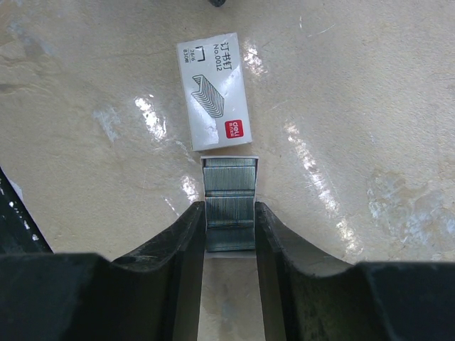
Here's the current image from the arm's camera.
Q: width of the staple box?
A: 29 mm
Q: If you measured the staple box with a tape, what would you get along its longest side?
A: 53 mm
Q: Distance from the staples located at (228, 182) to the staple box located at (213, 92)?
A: 45 mm
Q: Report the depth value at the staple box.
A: 136 mm
